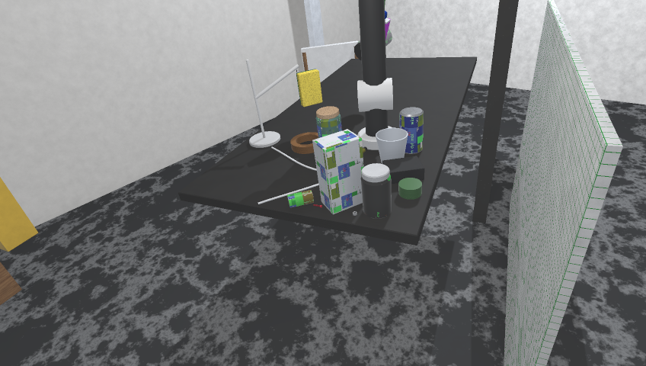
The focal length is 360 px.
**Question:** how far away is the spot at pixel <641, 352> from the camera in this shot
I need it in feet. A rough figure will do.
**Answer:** 4 ft

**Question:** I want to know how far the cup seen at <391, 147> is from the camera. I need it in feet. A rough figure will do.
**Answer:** 3 ft

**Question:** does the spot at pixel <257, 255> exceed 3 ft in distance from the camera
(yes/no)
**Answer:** Yes

